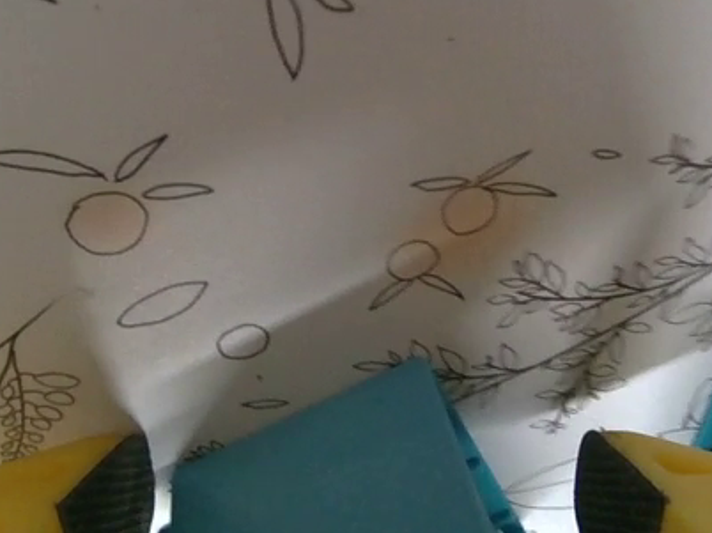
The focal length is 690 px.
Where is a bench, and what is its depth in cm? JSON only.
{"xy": [360, 52], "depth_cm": 6.8}
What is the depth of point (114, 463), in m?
0.083
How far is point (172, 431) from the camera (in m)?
0.091
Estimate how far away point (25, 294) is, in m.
0.076
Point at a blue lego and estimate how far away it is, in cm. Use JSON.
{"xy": [342, 512], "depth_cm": 7.6}
